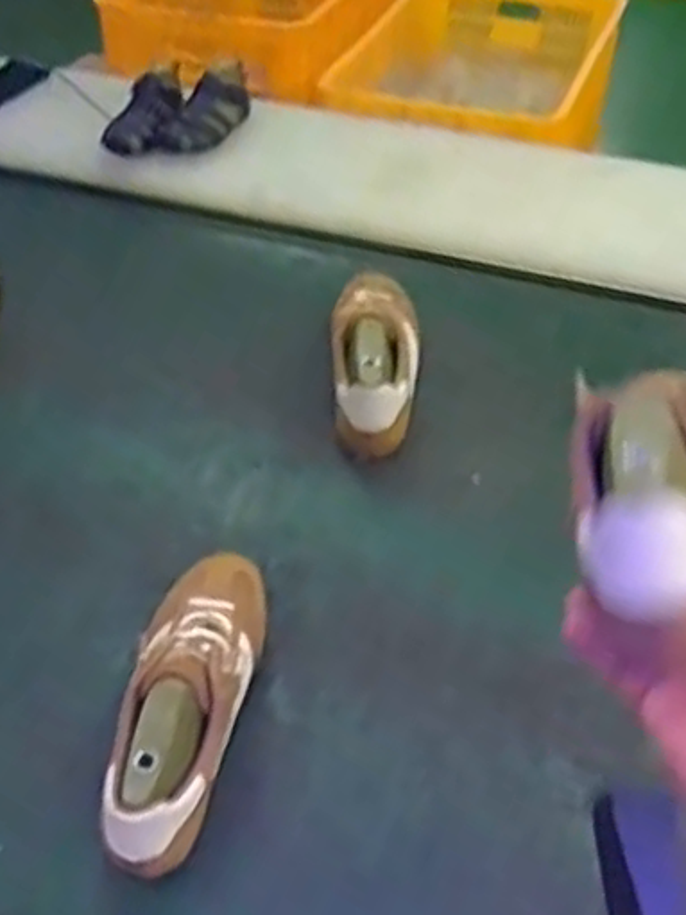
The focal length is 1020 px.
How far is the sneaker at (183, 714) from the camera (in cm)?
72.1
